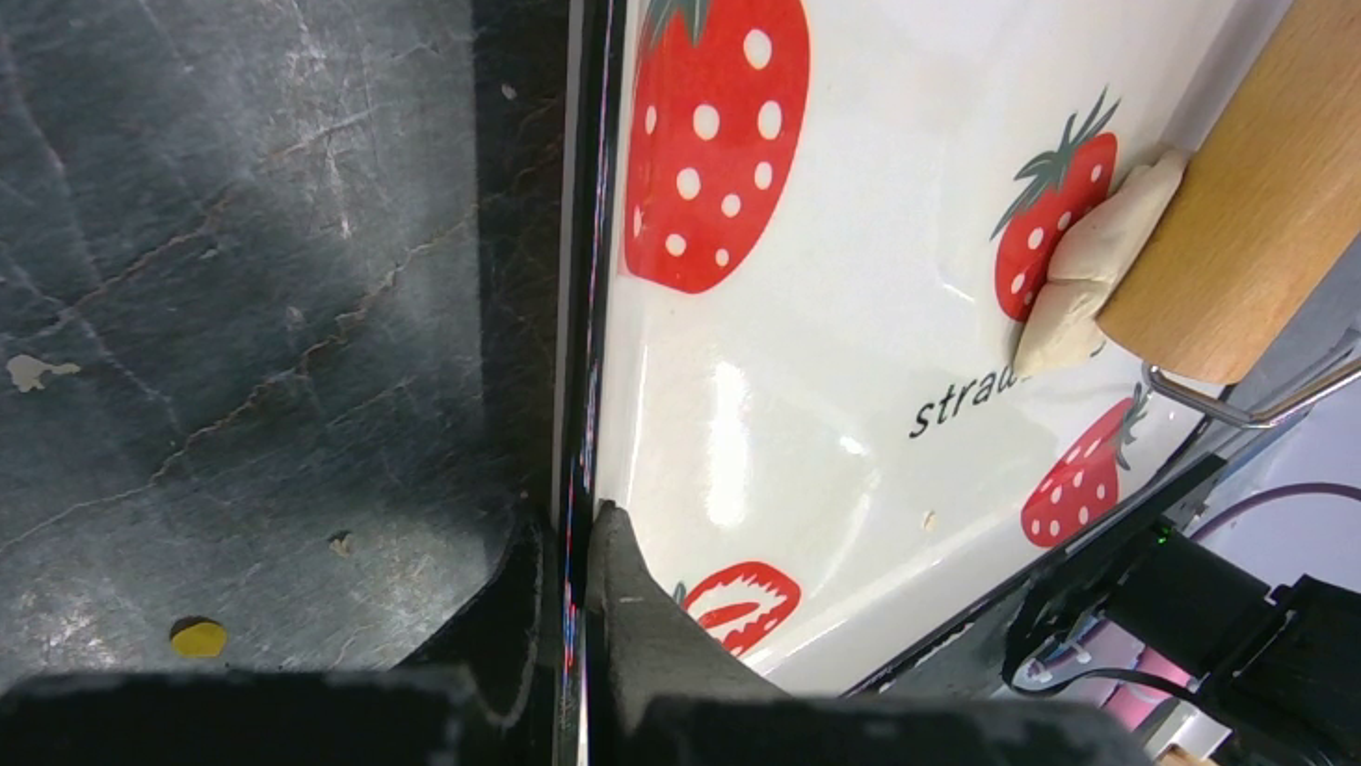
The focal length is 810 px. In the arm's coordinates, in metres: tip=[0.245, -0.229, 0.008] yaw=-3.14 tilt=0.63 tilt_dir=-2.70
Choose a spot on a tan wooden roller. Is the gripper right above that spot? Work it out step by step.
Tan wooden roller: pixel (1259, 225)
Where the gripper would land: (559, 506)
Error right in the image ≈ 0.187 m
Error up in the image ≈ 0.027 m
Image right, in the arm's axes = (cos(yaw), sin(yaw)) = (cos(-3.14), sin(-3.14)) = (-1.000, -0.002)
Image up, in the arm's axes = (-sin(yaw), cos(yaw)) = (0.002, -1.000)
Move = error right * image right + error up * image up = 0.187 * (-1.000, -0.002) + 0.027 * (0.002, -1.000) = (-0.187, -0.027) m
Target = tip + move = (0.245, -0.229) + (-0.187, -0.027) = (0.058, -0.256) m
Length of the move = sqrt((-0.187)^2 + (-0.027)^2) = 0.189 m
Lined up (within 0.02 m)? 0.189 >= 0.02, so no
